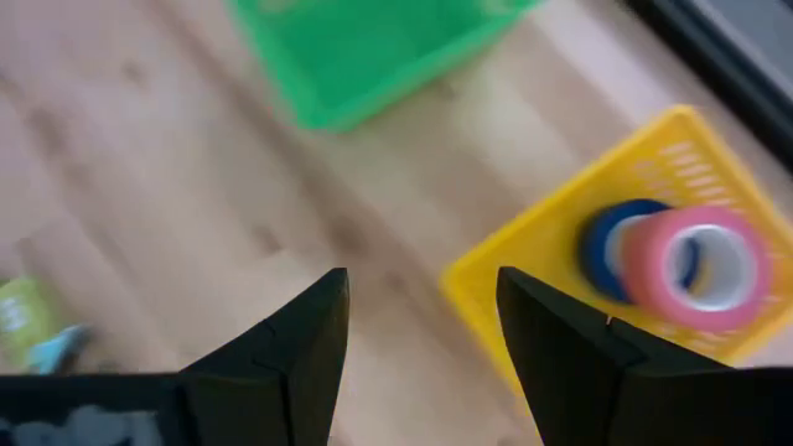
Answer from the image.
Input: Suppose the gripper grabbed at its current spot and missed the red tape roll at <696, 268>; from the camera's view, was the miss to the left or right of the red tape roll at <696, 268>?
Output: Left
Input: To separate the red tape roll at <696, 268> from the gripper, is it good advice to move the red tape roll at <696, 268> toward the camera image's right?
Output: Yes
